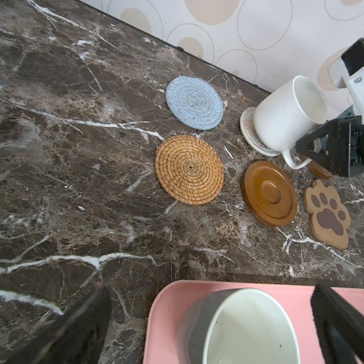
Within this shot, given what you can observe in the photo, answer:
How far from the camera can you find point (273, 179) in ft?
1.109

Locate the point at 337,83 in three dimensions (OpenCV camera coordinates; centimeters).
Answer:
(19.8, -11.8, 23.3)

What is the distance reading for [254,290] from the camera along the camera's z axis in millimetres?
151

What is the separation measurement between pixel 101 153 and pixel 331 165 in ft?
0.967

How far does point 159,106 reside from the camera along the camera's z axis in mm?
333

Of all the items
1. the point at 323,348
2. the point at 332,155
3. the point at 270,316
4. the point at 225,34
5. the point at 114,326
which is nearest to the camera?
the point at 323,348

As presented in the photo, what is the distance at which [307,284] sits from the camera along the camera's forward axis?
0.943ft

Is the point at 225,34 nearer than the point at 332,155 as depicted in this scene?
No

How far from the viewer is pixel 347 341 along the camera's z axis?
6.6cm

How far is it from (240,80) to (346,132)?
274mm

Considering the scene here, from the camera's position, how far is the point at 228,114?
14.93 inches

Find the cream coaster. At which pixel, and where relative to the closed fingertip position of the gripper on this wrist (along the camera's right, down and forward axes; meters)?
(249, 132), offset (0.114, -0.137, 0.273)

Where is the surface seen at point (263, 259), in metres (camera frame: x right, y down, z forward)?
(0.120, 0.105, 0.283)

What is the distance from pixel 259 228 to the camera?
0.300m

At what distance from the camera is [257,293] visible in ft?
0.500

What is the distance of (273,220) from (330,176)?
7.99 inches

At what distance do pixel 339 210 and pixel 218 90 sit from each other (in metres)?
0.328

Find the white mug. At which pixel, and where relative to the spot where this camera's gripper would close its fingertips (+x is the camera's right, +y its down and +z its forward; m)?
(285, 116), offset (0.145, -0.145, 0.198)

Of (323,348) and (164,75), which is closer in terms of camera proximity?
(323,348)
